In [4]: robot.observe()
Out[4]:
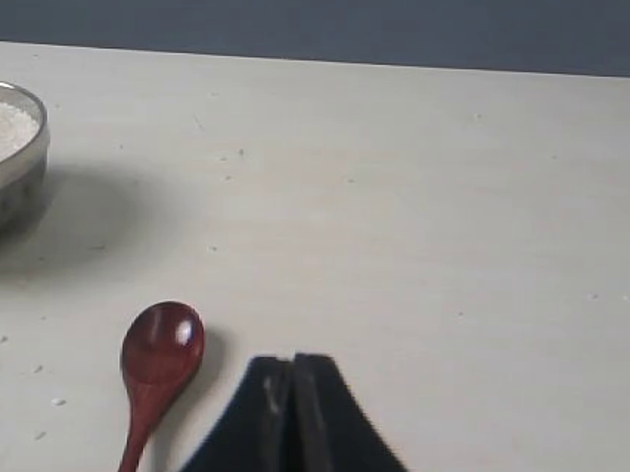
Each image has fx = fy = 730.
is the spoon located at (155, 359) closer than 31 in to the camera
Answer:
Yep
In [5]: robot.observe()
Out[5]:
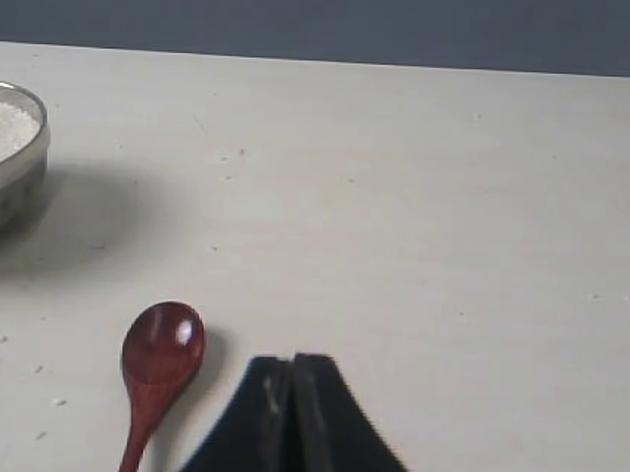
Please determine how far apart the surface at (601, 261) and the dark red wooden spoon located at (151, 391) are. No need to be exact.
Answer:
Roughly 11 in
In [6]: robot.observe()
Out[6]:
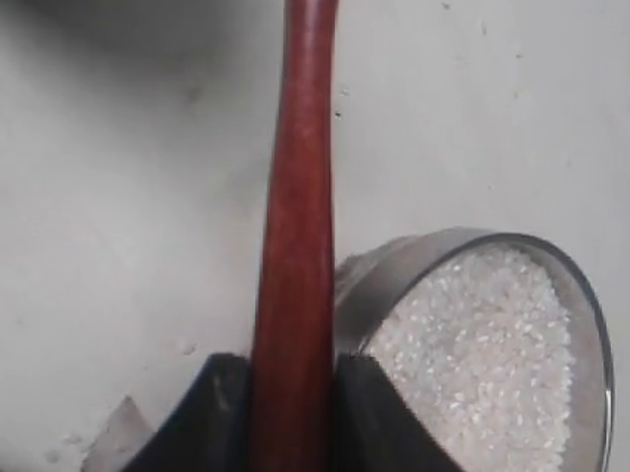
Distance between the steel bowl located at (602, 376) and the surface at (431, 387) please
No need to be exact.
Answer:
Roughly 3 in
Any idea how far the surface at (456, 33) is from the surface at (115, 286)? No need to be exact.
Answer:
Roughly 6 in
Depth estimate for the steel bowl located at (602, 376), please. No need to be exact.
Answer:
Roughly 10 in
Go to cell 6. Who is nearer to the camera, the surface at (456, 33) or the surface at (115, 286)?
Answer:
The surface at (115, 286)
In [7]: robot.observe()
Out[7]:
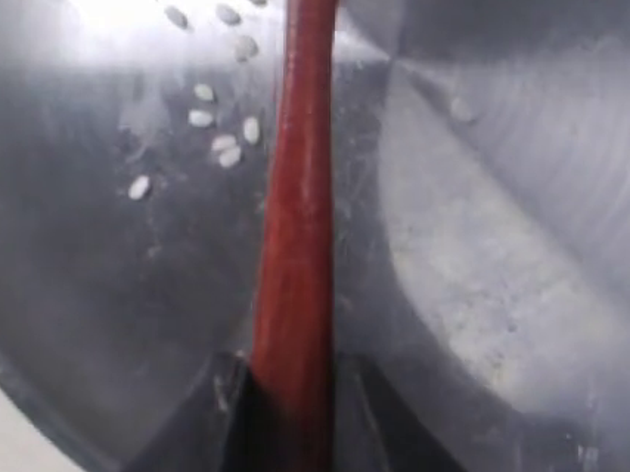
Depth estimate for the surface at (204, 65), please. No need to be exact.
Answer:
Roughly 6 in
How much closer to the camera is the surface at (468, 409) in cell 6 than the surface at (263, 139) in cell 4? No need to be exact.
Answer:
13 in
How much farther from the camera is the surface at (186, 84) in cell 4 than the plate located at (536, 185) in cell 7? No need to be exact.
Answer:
18 in
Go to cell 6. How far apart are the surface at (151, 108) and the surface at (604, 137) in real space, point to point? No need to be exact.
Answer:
Roughly 9 in
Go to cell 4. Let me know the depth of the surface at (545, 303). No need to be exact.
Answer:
Roughly 16 in
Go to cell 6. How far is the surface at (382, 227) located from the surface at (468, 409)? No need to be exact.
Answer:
Roughly 3 in
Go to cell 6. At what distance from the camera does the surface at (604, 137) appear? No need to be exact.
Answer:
Roughly 14 in
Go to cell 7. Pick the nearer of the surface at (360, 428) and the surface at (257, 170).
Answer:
The surface at (360, 428)
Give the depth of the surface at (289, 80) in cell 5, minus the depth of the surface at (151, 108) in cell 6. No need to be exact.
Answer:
17 in
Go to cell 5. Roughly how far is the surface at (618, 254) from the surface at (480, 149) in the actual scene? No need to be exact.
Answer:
Roughly 5 in
